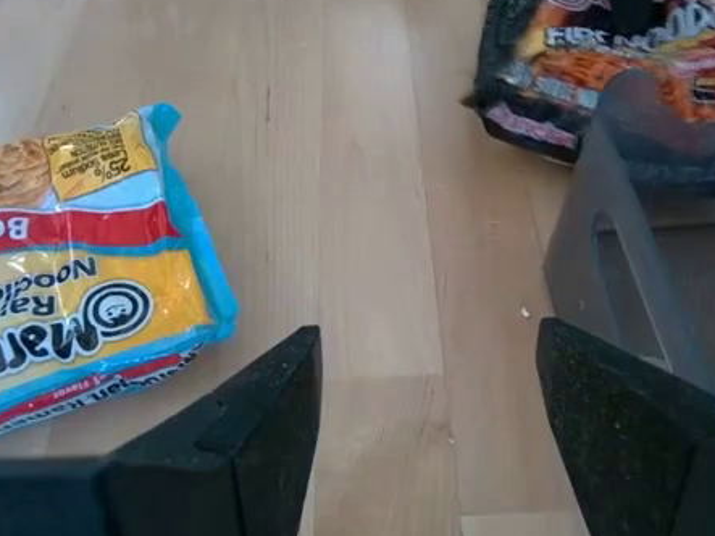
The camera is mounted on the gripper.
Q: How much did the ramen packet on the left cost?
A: I can't tell its price from the photo
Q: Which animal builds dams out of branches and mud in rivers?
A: The beaver
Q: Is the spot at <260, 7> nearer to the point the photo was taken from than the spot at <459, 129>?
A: no
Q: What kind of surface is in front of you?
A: A light wooden surface
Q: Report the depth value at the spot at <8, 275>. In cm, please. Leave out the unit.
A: 18.7
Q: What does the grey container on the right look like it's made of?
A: It seems to be made of plastic.
